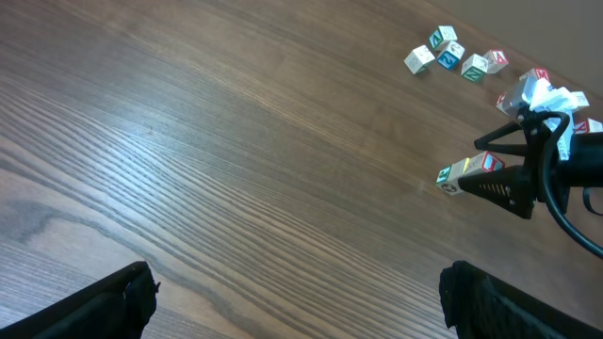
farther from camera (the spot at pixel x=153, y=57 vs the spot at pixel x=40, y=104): the spot at pixel x=153, y=57
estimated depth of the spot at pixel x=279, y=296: 350 mm
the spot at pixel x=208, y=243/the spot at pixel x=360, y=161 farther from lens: the spot at pixel x=360, y=161
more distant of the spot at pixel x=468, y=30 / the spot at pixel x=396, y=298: the spot at pixel x=468, y=30
